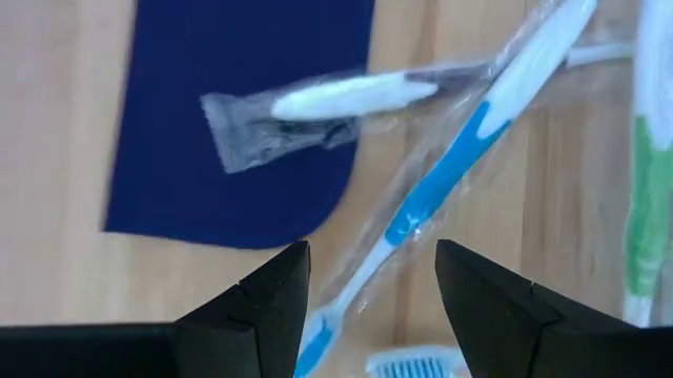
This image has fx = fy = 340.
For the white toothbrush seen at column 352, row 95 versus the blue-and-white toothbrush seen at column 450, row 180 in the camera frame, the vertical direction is up.
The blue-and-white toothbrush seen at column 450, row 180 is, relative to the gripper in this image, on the right.
